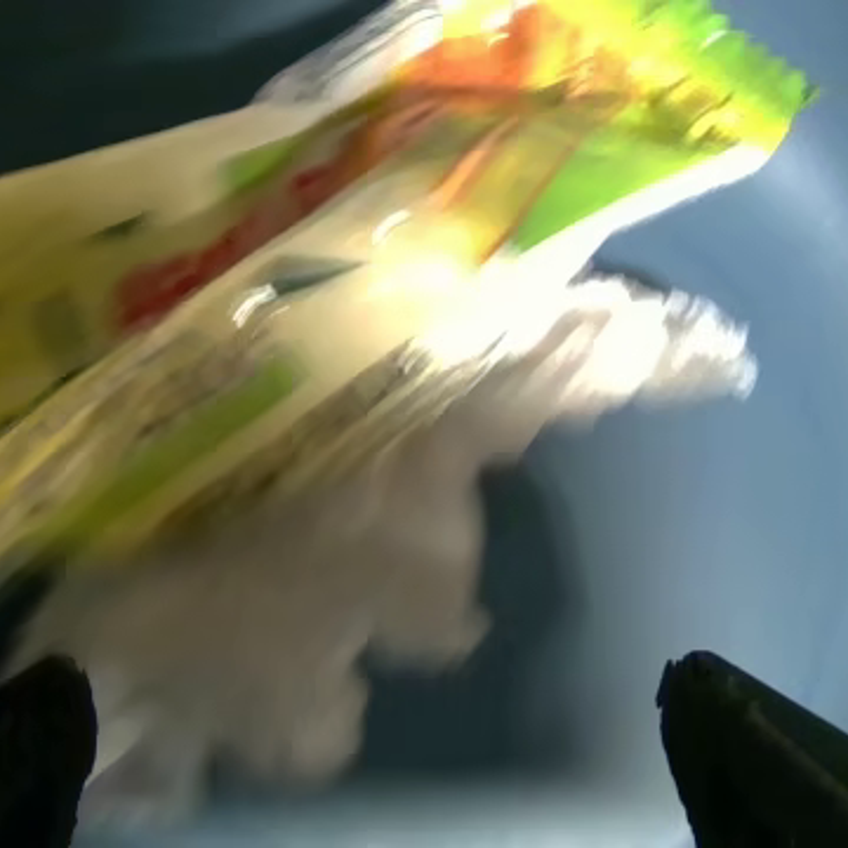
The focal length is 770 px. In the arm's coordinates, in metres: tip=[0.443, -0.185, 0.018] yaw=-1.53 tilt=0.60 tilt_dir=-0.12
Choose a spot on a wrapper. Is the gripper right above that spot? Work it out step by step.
Wrapper: pixel (62, 356)
Going straight down, the gripper lands at: (351, 666)
Error right in the image ≈ -0.040 m
Error up in the image ≈ 0.044 m
Image right, in the arm's axes = (cos(yaw), sin(yaw)) = (cos(-1.53), sin(-1.53)) = (0.041, -0.999)
Image up, in the arm's axes = (-sin(yaw), cos(yaw)) = (0.999, 0.041)
Move = error right * image right + error up * image up = -0.040 * (0.041, -0.999) + 0.044 * (0.999, 0.041) = (0.042, 0.042) m
Goal = tip + move = (0.443, -0.185) + (0.042, 0.042) = (0.485, -0.143) m
Distance to move = sqrt(0.042^2 + 0.042^2) = 0.059 m
Lined up (within 0.02 m)? 0.059 >= 0.02, so no
